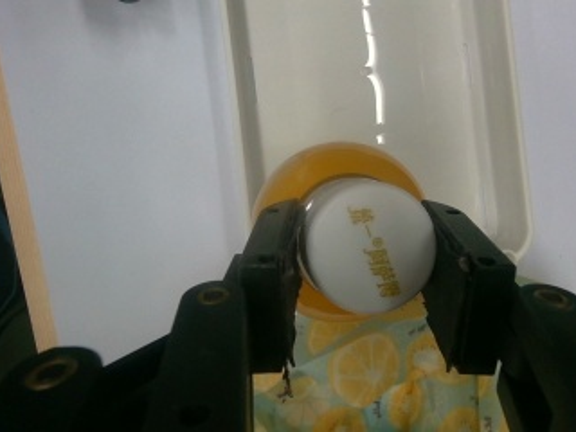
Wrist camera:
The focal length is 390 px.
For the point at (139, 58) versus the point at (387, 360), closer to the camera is the point at (387, 360).
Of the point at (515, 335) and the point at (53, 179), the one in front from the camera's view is the point at (515, 335).
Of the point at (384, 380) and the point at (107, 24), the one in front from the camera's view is the point at (384, 380).
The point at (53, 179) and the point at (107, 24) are 0.12 meters apart.
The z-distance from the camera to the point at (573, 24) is 0.31 meters.
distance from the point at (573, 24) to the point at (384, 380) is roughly 0.33 meters
